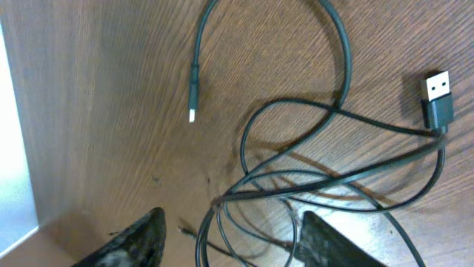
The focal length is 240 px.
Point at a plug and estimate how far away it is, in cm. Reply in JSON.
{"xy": [437, 102], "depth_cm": 13.0}
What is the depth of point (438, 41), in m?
0.124
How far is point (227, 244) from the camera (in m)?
0.297
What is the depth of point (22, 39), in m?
0.285
